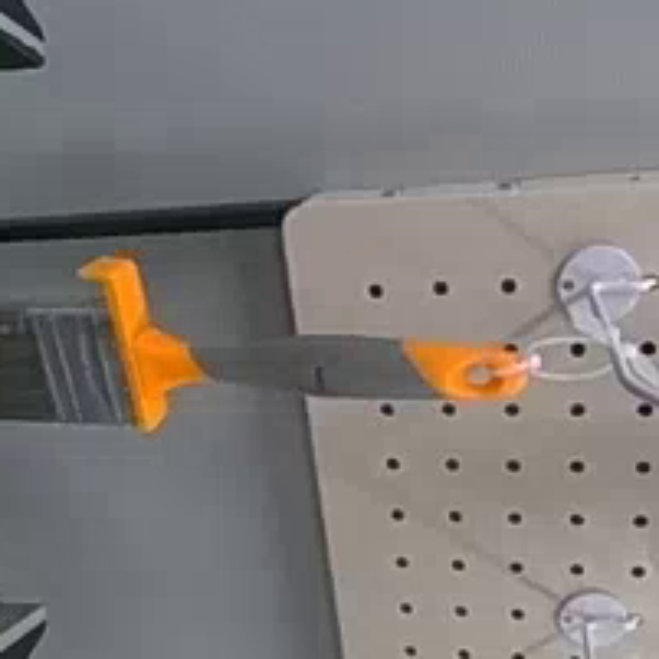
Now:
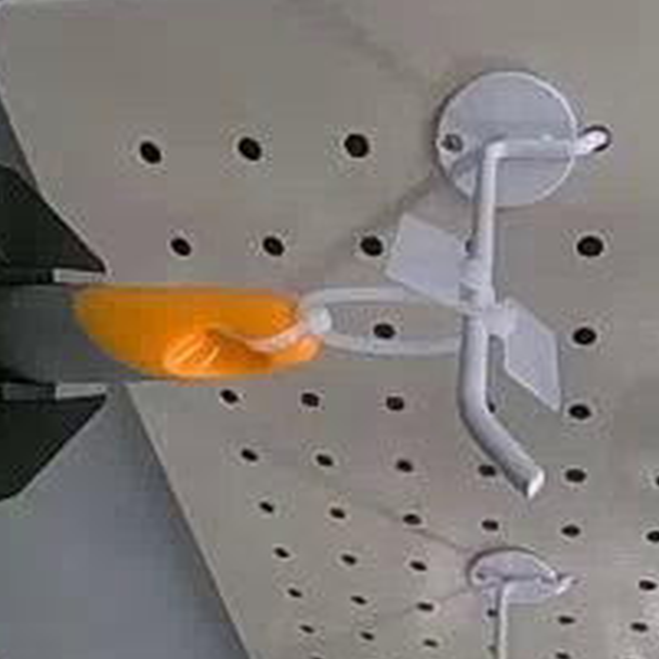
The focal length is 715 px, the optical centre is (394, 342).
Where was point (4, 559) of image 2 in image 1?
[127, 654]
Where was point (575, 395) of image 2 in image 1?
[641, 453]
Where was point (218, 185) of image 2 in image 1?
[418, 311]
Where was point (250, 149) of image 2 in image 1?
[441, 288]
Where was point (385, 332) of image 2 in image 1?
[512, 410]
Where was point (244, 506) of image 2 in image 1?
[383, 563]
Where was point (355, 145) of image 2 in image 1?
[507, 285]
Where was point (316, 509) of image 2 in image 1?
[441, 562]
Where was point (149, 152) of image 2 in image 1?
[374, 291]
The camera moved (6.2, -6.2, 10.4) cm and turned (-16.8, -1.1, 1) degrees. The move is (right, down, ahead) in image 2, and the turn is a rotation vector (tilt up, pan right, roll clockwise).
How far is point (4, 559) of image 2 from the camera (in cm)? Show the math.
Match in image 1: (127, 654)
Lens distortion: small
With the camera's turn undone = (127, 654) rotated by (16.8, 1.1, -1) degrees = (166, 430)
Shift in x = 166 - 4 = 162 px
Pixels from centre = 166 - 394 = -228 px
Depth = (focal length * move right - pixels from centre * move ahead) / shift = (715 * 6.2 - (-228) * 10.4) / 162 = (4433 - (-2371.2)) / 162 = 6804.2 / 162 = 42.0 cm
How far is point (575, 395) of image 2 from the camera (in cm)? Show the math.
Match in image 1: (641, 453)
Lens distortion: small
With the camera's turn undone = (641, 453) rotated by (16.8, 1.1, -1) degrees = (656, 237)
Shift in y = 237 - 395 = -158 px
Pixels from centre = 237 - 342 = -105 px
Depth = (focal length * move down - pixels from centre * move ahead) / shift = (715 * (-6.2) - (-105) * 10.4) / (-158) = (-4433 - (-1092)) / (-158) = -3341 / (-158) = 21.1 cm
